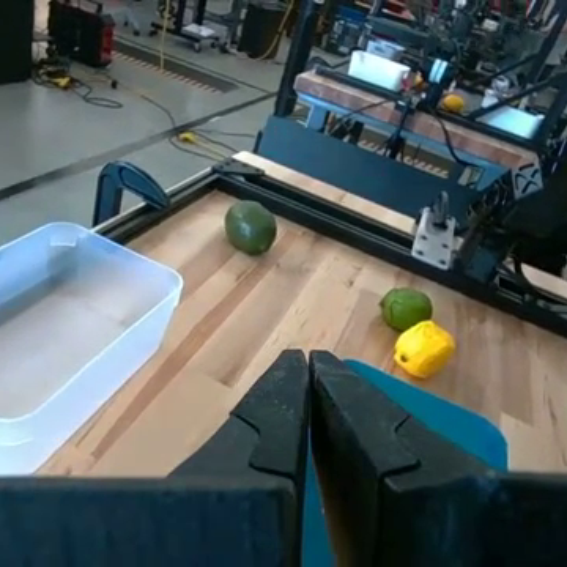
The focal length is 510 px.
1. How wide is the yellow fruit at (424, 347), so I know how far to open the claw, in inches?
Approx. 2.2 inches
2. I need the actual distance from the green lime at (407, 306) to the yellow fruit at (424, 347), not the on-screen one. Report lengths in inches.
Approx. 2.9 inches
